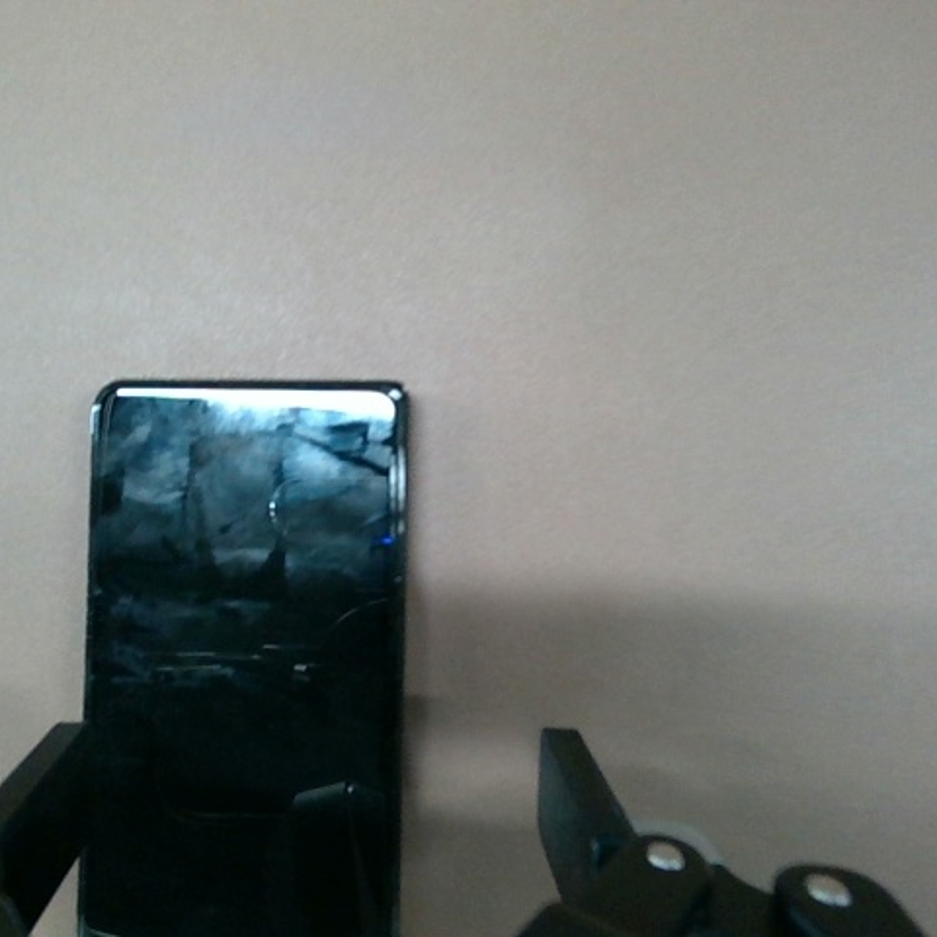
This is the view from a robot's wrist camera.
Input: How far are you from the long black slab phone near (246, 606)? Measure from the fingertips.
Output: Approx. 3.5 cm.
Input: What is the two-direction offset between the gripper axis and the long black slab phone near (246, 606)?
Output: Left: 1.8 cm, up: 2.9 cm.
